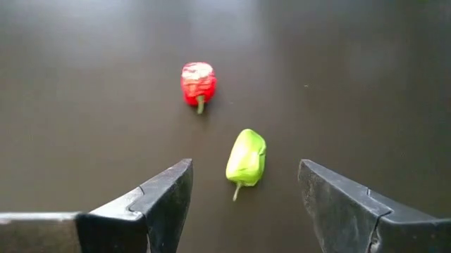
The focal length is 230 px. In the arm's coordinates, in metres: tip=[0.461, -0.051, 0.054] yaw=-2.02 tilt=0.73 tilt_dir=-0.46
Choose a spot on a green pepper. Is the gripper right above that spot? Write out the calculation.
Green pepper: at (244, 169)
Spot straight below the gripper: (242, 183)
Error right in the picture ≈ 0.001 m
Error up in the picture ≈ 0.008 m
Picture right, in the arm's axes = (cos(yaw), sin(yaw)) = (cos(-2.02), sin(-2.02)) = (-0.434, -0.901)
Picture up, in the arm's axes = (-sin(yaw), cos(yaw)) = (0.901, -0.434)
Move = error right × picture right + error up × picture up = 0.001 × (-0.434, -0.901) + 0.008 × (0.901, -0.434) = (0.007, -0.004) m
New position = tip + move = (0.461, -0.051) + (0.007, -0.004) = (0.468, -0.055) m
Distance to move = √(0.007² + (-0.004)²) = 0.008 m
Lined up (within 0.02 m)? 0.008 < 0.02, so yes
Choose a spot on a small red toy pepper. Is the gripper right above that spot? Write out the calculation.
Small red toy pepper: at (198, 81)
Spot straight below the gripper: (242, 183)
Error right in the picture ≈ -0.032 m
Error up in the picture ≈ 0.073 m
Picture right, in the arm's axes = (cos(yaw), sin(yaw)) = (cos(-2.02), sin(-2.02)) = (-0.434, -0.901)
Picture up, in the arm's axes = (-sin(yaw), cos(yaw)) = (0.901, -0.434)
Move = error right × picture right + error up × picture up = -0.032 × (-0.434, -0.901) + 0.073 × (0.901, -0.434) = (0.080, -0.003) m
New position = tip + move = (0.461, -0.051) + (0.080, -0.003) = (0.541, -0.054) m
Distance to move = √(0.080² + (-0.003)²) = 0.080 m
Lined up (within 0.02 m)? 0.080 ≥ 0.02, so no
